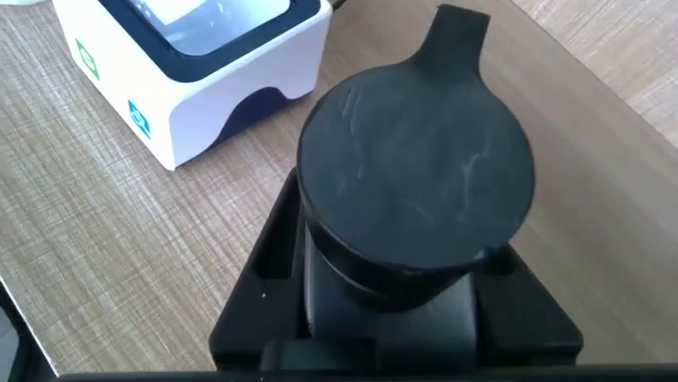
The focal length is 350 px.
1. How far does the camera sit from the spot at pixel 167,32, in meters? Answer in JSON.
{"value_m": 0.152}
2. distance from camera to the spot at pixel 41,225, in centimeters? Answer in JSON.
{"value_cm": 15.9}
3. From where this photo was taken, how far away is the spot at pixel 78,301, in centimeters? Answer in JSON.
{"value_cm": 15.0}
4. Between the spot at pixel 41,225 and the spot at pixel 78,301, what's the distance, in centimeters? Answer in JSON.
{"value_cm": 4.1}
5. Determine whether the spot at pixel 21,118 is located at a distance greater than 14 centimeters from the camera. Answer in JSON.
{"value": true}
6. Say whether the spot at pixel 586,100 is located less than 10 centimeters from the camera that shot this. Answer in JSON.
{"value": false}
